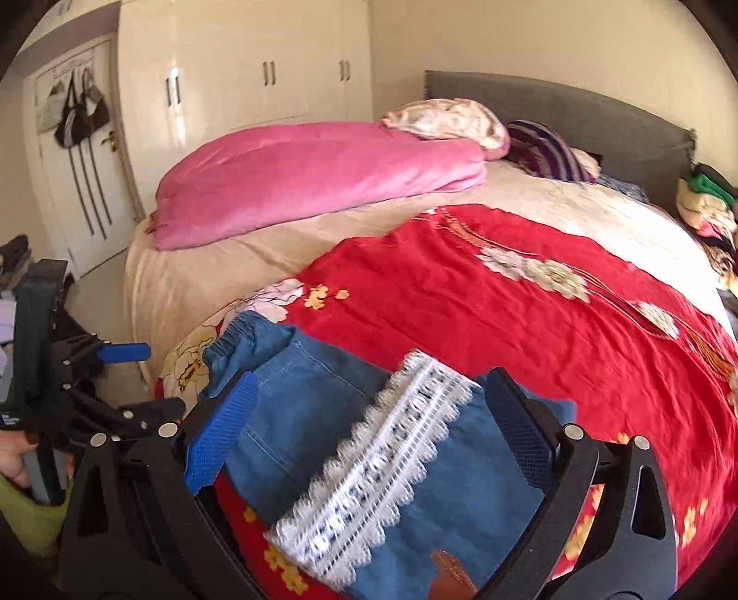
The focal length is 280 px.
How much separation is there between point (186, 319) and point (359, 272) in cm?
27.8

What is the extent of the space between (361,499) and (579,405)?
23.3 cm

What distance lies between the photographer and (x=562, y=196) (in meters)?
0.861

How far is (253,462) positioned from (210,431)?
0.165 m

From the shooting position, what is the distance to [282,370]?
24.9 centimetres

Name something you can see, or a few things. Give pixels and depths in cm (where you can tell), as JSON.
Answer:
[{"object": "lace", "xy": [383, 457]}, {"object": "door", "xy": [114, 189]}, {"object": "pants", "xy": [323, 416], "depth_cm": 23.4}]

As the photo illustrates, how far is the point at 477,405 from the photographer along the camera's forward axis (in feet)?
0.711

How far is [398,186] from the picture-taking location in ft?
2.372

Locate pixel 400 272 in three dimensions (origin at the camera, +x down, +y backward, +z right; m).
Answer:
(-0.033, -0.402, 0.046)

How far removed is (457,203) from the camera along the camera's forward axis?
0.741m

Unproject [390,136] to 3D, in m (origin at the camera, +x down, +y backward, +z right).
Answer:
(-0.594, -0.946, 0.084)

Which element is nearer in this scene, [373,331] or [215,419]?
[215,419]

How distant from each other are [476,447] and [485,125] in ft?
4.534

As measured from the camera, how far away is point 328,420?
9.05 inches

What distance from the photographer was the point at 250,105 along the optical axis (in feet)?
5.612

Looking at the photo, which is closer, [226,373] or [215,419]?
[215,419]

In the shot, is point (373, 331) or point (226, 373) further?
point (373, 331)

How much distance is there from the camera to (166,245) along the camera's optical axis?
557 millimetres
